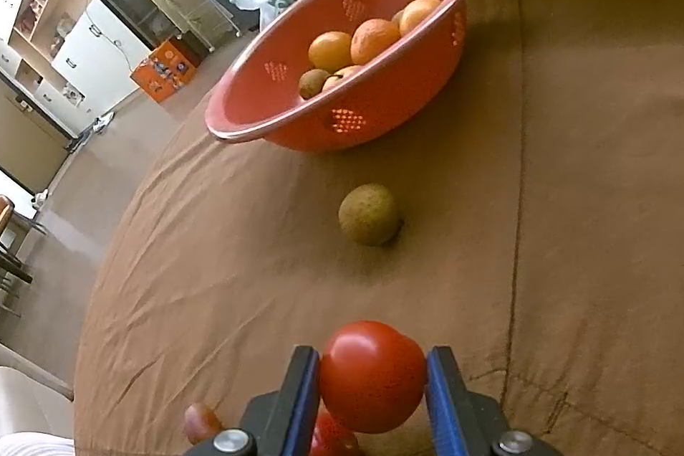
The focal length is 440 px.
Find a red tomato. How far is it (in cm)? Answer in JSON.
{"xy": [371, 376], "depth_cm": 11.1}
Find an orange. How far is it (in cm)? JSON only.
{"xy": [375, 36], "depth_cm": 25.8}
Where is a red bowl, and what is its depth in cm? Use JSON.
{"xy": [256, 101], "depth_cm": 29.2}
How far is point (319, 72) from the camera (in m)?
0.29
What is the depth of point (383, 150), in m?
0.24
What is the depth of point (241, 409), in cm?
18.8
